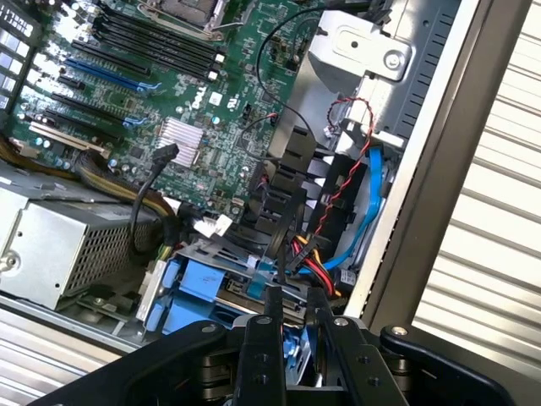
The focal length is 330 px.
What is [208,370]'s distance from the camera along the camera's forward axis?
9.8 cm

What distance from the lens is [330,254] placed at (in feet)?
0.94

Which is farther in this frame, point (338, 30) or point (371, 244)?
point (338, 30)

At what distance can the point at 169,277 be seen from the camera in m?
0.23

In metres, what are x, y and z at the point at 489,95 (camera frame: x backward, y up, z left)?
(-0.224, 0.076, -0.149)

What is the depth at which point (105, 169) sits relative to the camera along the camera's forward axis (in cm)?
31.3

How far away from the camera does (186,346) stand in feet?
0.30

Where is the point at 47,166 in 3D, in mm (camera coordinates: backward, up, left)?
(-365, 45, 246)

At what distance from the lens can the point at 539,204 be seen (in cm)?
39.6

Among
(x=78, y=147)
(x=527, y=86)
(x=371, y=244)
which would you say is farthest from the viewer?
(x=527, y=86)

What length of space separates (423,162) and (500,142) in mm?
247

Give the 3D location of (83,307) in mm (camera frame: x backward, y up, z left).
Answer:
(-245, -75, 139)

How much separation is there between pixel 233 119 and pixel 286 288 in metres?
0.21

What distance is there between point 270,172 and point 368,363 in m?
0.30

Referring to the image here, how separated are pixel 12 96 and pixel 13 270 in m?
0.25

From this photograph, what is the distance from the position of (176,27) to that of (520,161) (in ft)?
1.42

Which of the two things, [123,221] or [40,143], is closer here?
[123,221]

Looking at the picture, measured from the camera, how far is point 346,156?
290mm

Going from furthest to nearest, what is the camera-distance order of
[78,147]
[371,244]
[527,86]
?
1. [527,86]
2. [78,147]
3. [371,244]

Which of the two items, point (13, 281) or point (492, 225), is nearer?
point (13, 281)

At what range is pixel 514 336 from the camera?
15.96 inches

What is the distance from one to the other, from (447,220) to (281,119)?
0.22m

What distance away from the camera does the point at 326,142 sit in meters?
0.38
